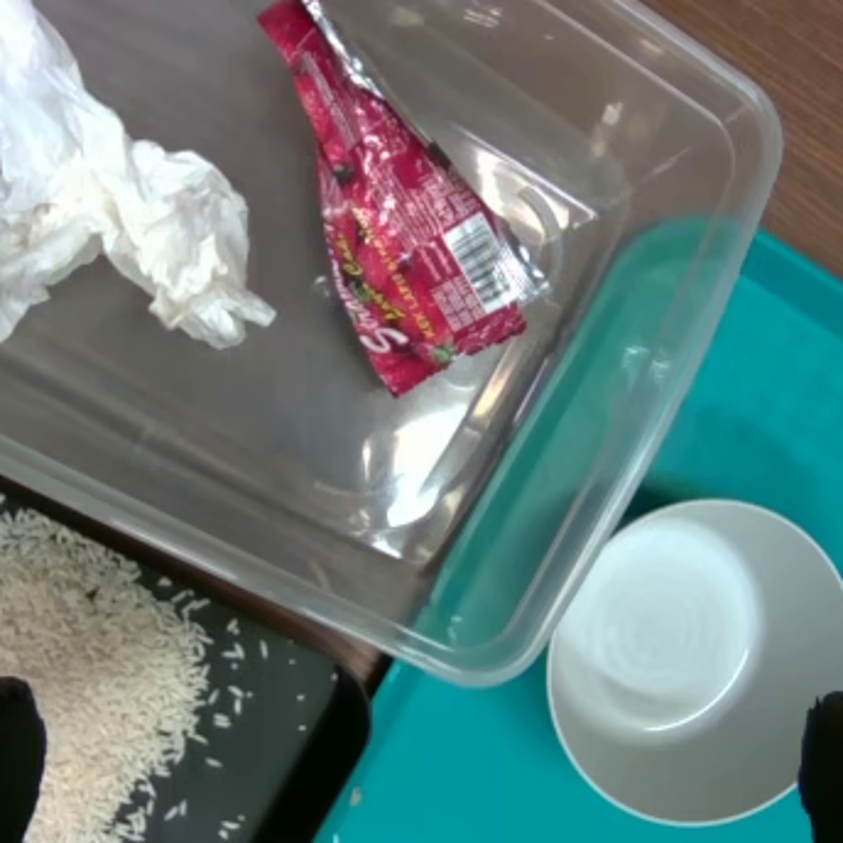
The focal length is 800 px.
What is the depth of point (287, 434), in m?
0.307
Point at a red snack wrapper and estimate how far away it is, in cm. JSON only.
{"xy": [432, 278], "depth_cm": 28.3}
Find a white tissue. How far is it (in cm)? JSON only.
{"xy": [94, 194], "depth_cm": 23.9}
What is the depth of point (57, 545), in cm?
29.4
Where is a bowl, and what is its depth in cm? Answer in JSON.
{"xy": [704, 645], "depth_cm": 33.2}
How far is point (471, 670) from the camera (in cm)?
21.3
